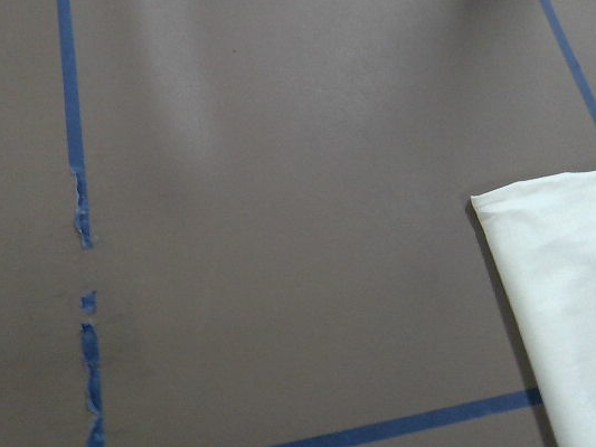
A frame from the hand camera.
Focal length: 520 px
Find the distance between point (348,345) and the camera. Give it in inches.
About 12.9 in.
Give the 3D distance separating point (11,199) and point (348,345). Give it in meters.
Estimated: 0.236 m.
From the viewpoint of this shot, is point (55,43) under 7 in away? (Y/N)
N
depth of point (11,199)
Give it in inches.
Close to 13.0 in.
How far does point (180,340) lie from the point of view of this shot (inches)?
The camera is 12.4 in from point (180,340).
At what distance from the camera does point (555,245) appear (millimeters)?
I'd say 374 mm.
